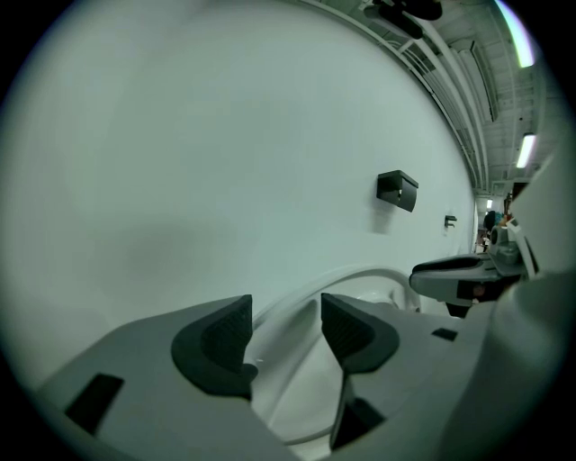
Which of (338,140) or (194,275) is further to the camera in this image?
(338,140)

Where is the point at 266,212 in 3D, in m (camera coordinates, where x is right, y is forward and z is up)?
(-0.053, 0.365, 0.046)

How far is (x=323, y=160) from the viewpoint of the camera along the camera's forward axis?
15.46 inches

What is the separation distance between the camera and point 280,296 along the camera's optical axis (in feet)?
1.334

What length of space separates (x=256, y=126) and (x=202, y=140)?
15.6 centimetres

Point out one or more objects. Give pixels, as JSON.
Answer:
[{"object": "toilet seat", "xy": [363, 270]}]

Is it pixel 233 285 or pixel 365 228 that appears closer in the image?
pixel 233 285

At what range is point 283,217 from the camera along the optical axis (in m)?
0.379

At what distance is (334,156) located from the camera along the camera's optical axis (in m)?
0.402

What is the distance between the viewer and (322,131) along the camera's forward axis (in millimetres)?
380

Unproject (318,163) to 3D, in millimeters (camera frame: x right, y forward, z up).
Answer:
(97, 389, 205)

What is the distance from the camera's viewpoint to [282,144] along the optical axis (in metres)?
0.351

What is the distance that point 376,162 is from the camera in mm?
459

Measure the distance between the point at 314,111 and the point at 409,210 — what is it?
514 millimetres

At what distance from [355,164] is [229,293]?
59.4 cm

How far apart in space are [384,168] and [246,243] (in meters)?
0.616

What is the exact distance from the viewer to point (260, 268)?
0.379 m

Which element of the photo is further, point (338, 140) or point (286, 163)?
point (338, 140)
